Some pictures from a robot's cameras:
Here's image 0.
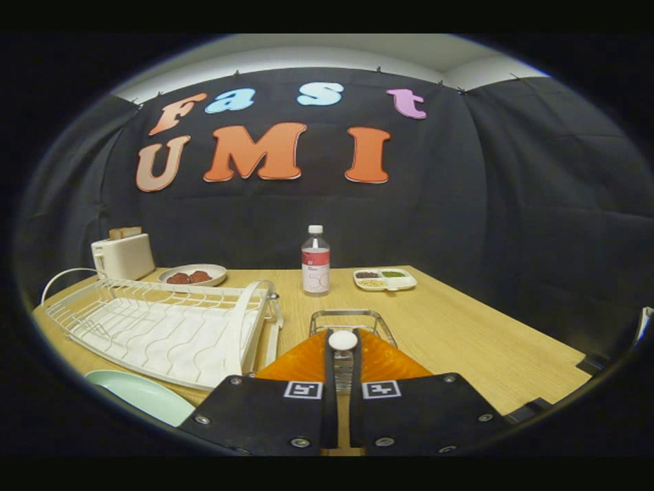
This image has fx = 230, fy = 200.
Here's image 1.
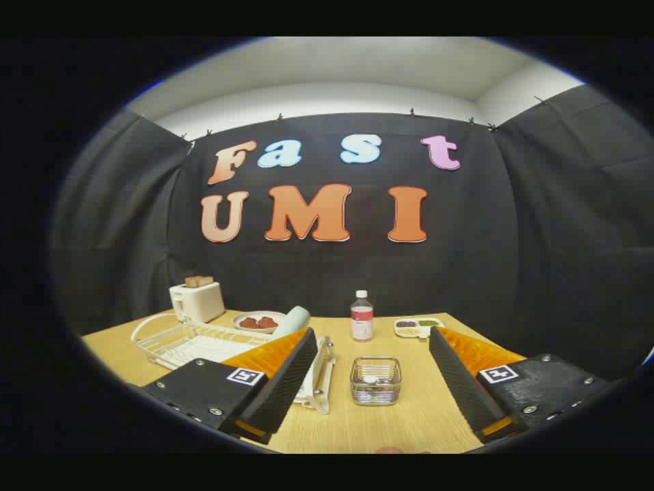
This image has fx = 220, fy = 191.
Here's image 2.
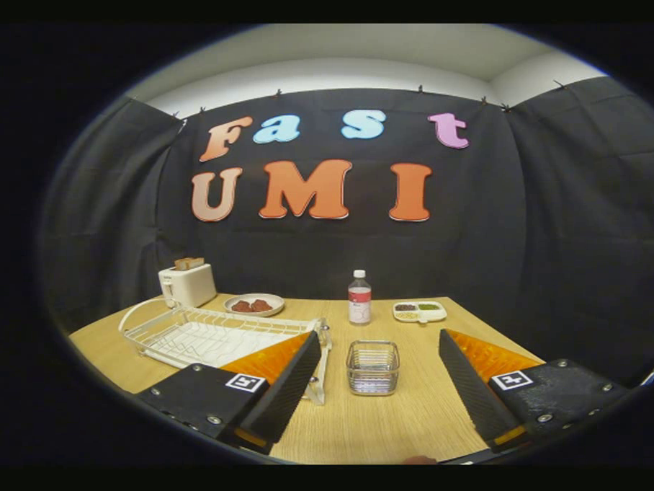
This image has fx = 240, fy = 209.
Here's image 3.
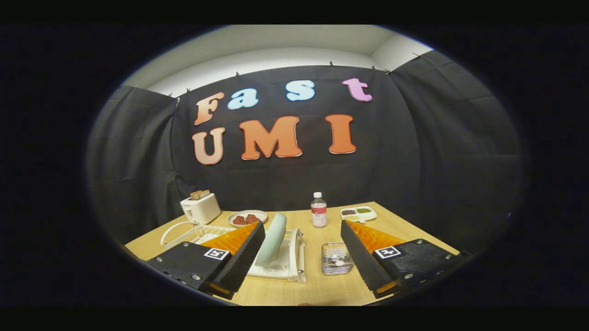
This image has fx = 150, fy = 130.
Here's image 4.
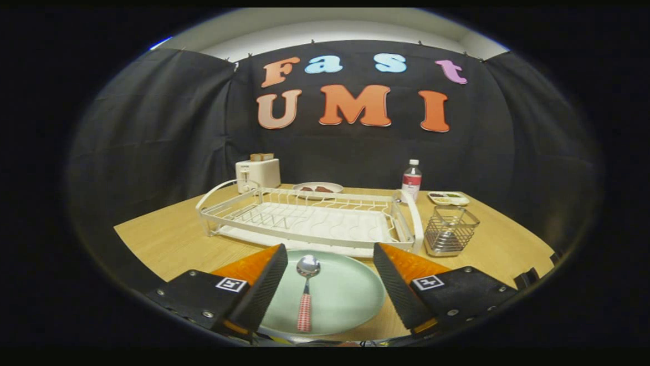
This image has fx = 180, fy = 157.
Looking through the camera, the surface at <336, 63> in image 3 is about 73 cm away.
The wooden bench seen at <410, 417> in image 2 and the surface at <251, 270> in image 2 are 81 cm apart.
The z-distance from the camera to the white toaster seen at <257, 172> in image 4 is 66 cm.
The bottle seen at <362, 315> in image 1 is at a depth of 55 cm.
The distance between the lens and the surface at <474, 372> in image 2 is 8 cm.
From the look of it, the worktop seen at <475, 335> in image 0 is 27 cm from the camera.
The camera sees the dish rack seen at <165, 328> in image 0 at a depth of 29 cm.
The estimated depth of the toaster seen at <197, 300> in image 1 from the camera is 65 cm.
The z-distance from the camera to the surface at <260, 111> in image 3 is 78 cm.
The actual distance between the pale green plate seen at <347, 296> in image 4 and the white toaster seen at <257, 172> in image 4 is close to 59 cm.
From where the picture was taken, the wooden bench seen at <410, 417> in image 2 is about 23 cm away.
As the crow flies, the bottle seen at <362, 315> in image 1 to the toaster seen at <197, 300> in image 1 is 55 cm.
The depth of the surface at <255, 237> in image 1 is 90 cm.
